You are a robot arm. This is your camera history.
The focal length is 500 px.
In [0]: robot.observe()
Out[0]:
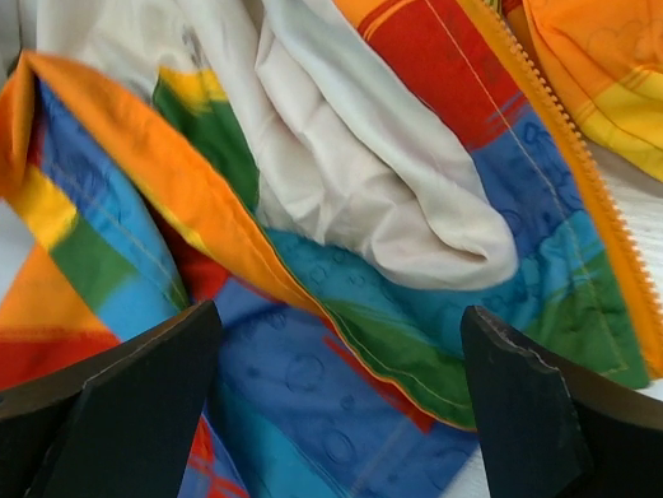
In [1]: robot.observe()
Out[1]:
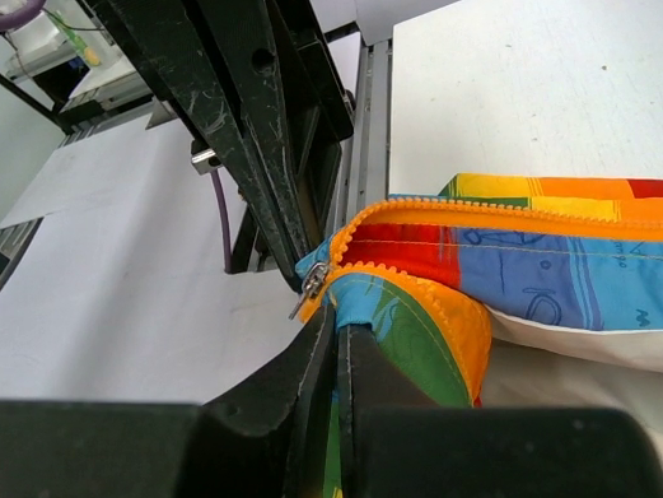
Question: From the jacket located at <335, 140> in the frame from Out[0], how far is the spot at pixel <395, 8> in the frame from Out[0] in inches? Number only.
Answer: 2.0

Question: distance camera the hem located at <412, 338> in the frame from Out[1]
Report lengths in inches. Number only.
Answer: 5.3

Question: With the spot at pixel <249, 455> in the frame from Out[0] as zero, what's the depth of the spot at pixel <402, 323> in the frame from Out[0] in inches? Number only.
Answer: -1.2

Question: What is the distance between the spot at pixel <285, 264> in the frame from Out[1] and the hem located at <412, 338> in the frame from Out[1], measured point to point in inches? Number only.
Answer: 2.6

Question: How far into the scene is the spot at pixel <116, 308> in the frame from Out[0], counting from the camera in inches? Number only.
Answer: 8.8

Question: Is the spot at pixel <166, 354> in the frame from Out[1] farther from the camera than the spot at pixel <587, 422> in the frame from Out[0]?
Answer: Yes

